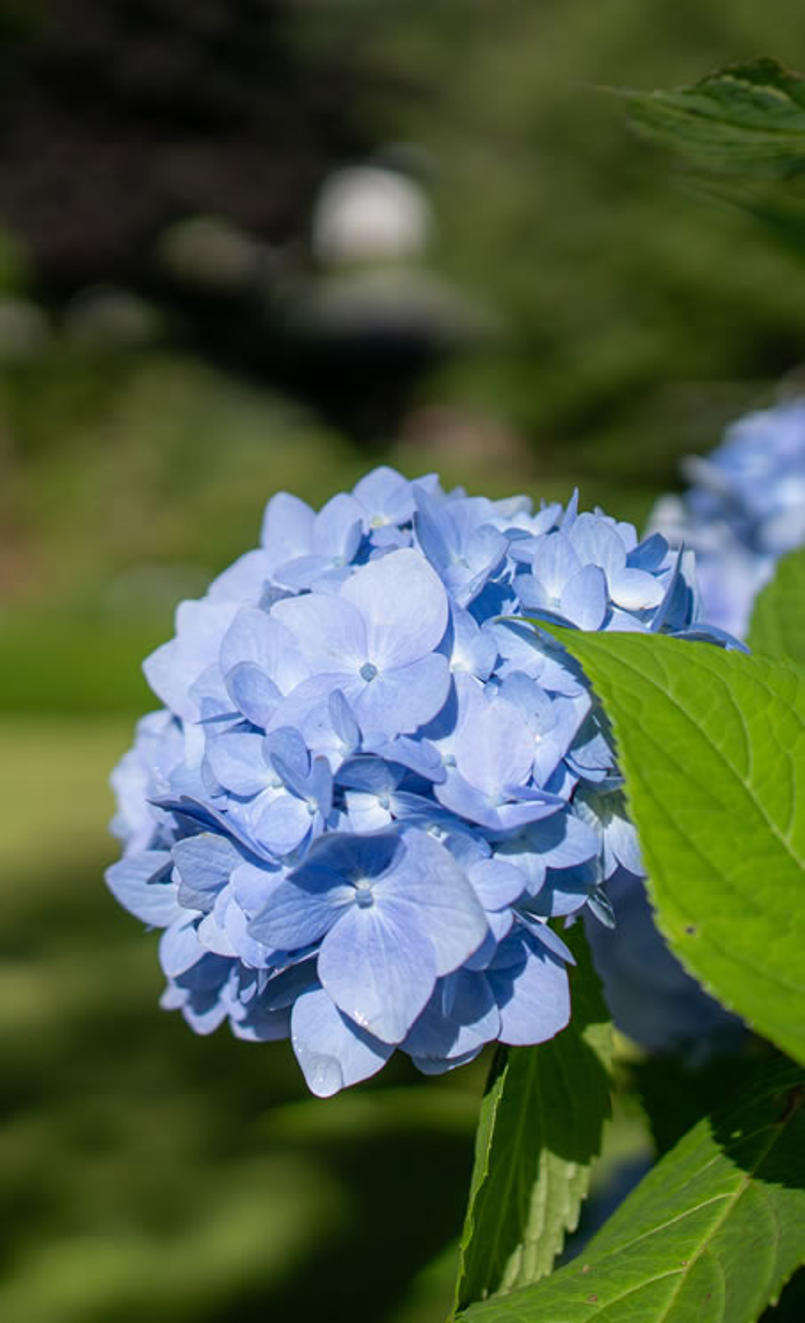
the blue petal located at (379, 968) aperture needed (cm): 3.1
depth of the blue petal located at (379, 968) (cm): 42.8
